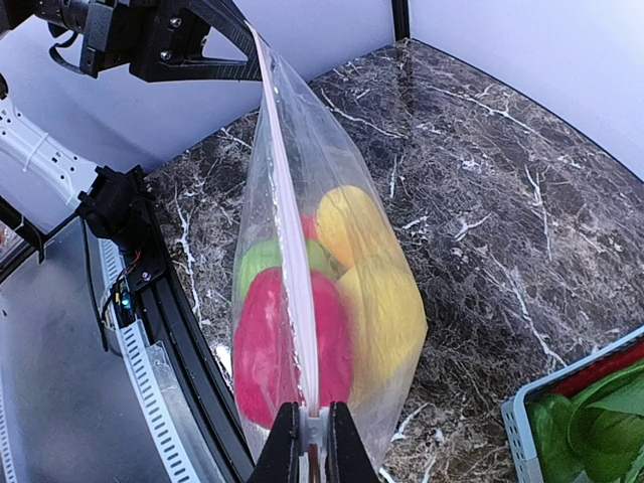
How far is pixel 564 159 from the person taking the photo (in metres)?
0.453

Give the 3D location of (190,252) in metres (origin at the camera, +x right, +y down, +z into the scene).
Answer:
(-0.186, 0.015, 0.504)

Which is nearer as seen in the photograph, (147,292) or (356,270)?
(356,270)

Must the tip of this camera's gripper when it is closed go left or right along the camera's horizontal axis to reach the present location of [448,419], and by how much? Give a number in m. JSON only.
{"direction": "right", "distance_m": 0.144}

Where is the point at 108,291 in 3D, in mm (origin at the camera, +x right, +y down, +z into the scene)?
(-338, 81, 498)

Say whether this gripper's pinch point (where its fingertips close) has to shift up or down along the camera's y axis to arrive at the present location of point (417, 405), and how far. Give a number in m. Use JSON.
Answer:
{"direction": "down", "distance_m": 0.122}

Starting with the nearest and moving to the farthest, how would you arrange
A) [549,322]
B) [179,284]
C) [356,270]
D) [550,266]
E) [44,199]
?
1. [356,270]
2. [549,322]
3. [550,266]
4. [179,284]
5. [44,199]

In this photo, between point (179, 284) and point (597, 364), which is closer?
point (597, 364)

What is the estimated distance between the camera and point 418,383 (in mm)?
343

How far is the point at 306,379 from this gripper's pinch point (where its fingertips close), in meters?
0.012

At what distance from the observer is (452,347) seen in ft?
1.164

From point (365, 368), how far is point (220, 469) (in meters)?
0.281

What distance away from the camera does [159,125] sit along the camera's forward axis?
62.8 cm

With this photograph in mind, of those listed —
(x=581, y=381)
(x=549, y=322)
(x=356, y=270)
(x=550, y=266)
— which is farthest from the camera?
(x=550, y=266)

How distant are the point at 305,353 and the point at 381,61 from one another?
74.8 cm

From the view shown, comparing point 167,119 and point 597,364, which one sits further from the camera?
point 167,119

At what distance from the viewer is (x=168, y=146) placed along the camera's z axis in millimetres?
669

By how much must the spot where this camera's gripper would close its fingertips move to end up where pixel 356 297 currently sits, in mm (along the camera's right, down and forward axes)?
(23, -23, 86)

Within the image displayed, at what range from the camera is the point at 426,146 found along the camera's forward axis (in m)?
0.522

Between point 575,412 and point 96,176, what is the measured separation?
60.4cm

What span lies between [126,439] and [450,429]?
0.401 metres

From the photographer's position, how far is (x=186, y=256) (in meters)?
0.502

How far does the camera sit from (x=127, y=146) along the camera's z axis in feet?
2.015

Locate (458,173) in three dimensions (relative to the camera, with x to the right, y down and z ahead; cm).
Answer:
(21.9, -10.3, 48.1)

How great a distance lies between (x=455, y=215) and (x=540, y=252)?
0.130 meters

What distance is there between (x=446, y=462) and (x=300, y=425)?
306mm

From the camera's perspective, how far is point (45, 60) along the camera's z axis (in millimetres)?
411
